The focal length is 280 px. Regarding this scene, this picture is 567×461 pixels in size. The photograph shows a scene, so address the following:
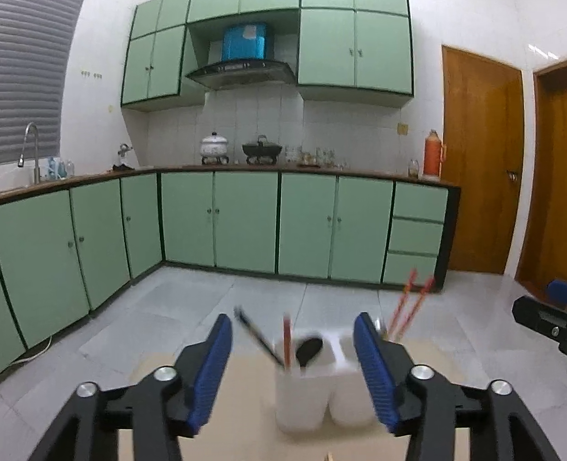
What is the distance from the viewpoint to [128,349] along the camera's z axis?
1.13 m

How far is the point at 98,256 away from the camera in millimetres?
1395

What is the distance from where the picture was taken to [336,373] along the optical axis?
11.05 inches

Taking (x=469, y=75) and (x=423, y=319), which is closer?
(x=423, y=319)

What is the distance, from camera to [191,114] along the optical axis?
2.38 m

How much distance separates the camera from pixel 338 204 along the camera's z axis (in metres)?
1.78

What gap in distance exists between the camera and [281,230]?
1.91 meters

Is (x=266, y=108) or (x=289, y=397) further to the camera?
(x=266, y=108)

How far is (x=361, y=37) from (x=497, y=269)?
94.23 inches

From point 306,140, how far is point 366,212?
872 millimetres

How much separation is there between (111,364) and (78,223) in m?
0.75

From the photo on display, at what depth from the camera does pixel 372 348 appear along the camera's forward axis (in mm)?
93

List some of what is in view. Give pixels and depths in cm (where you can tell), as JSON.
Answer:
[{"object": "red chopstick", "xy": [287, 340]}, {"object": "dark chopstick", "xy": [257, 336], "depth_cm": 25.3}, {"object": "black spoon", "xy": [309, 349], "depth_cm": 33.1}, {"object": "white two-cup utensil holder", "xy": [323, 393], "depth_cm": 29.3}]

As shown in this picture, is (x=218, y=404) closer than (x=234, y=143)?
Yes

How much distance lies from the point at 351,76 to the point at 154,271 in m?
2.03

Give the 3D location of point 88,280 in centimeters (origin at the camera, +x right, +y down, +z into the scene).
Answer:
(-110.6, 26.7, 129.7)

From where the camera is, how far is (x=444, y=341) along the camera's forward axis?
4.112 feet

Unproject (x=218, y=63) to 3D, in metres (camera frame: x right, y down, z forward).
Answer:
(-0.484, -1.239, 1.775)
